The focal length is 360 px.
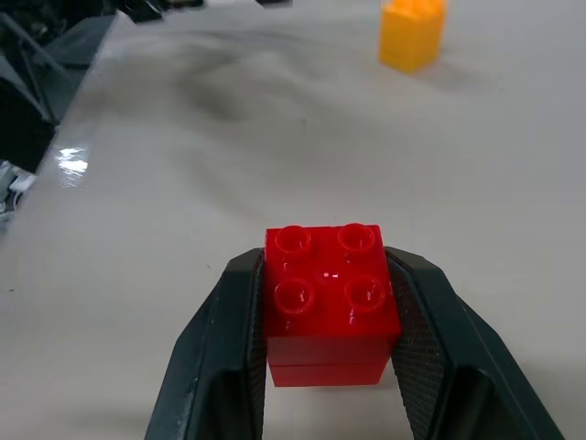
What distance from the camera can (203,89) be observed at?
25.9 cm

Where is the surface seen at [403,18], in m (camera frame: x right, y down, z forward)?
(0.075, -0.130, 0.231)

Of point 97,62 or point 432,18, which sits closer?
point 432,18

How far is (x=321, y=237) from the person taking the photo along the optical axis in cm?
9.1

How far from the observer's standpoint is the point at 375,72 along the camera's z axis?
0.26 metres

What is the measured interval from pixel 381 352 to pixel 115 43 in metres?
0.36

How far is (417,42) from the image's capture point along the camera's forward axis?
0.780ft

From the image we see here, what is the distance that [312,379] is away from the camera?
3.87 inches

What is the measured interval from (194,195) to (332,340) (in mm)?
134

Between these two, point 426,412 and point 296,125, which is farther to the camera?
point 296,125

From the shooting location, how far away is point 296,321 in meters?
0.08

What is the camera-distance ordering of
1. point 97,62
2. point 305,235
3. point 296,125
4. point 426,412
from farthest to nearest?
point 97,62
point 296,125
point 305,235
point 426,412

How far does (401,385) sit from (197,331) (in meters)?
0.05

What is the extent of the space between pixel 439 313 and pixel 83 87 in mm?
313

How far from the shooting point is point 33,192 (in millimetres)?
209

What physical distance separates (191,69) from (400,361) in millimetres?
269

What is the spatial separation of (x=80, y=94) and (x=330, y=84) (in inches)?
7.60

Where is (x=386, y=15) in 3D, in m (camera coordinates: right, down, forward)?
(0.066, -0.136, 0.238)

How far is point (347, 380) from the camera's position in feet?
0.33

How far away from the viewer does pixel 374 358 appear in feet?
0.29

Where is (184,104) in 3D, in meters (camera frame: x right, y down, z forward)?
(-0.072, -0.079, 0.249)

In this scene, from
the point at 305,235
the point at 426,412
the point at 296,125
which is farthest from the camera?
the point at 296,125

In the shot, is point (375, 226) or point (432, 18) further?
point (432, 18)
